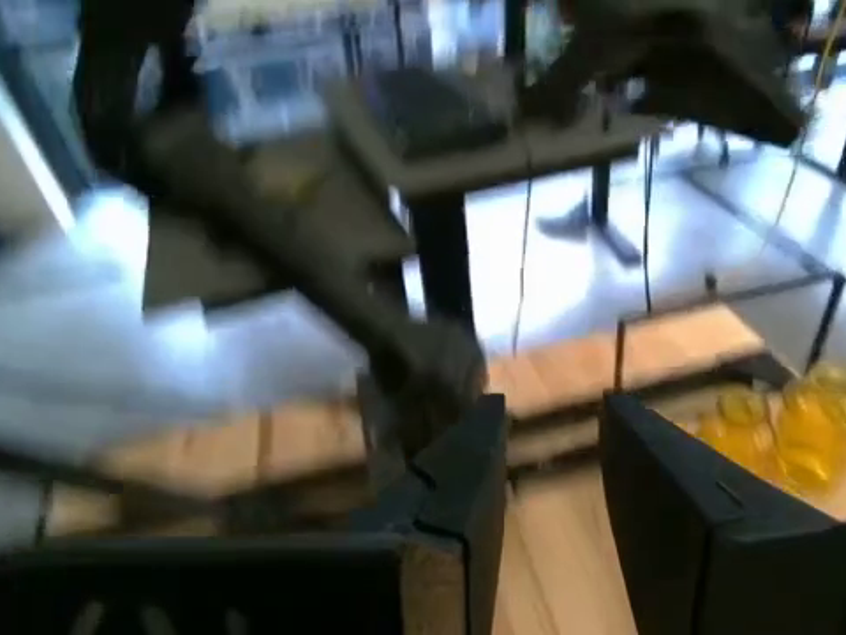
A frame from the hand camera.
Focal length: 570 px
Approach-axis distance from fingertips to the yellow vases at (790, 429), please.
29.5 cm
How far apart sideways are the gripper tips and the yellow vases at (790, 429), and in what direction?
Right by 21.8 cm
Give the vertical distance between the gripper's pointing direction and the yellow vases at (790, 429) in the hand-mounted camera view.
Down by 18.6 cm
